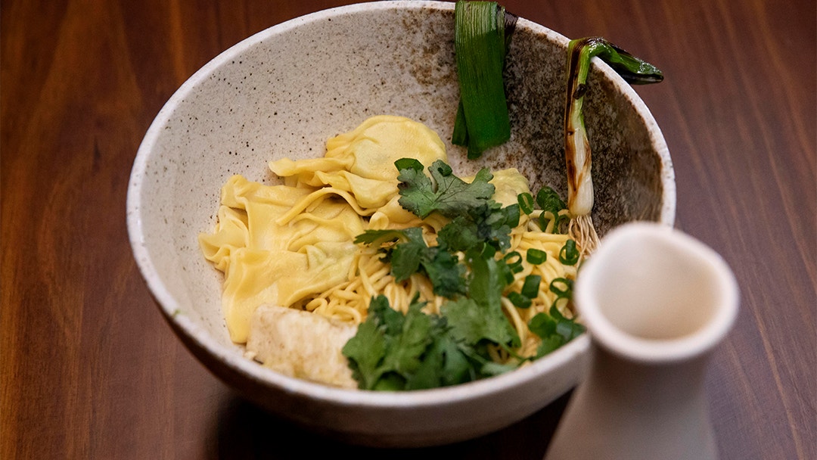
What depth does the camera see the green herb garnish at <452, 279> at? [centimeters] Answer in a sentence.
Answer:
The green herb garnish at <452, 279> lies at roughly 41.8 centimetres from the camera.
depth of the cilantro leaf at <481, 306>
[centimeters] Answer in a sentence.
Answer:
The photo places the cilantro leaf at <481, 306> at a depth of 40.7 centimetres.
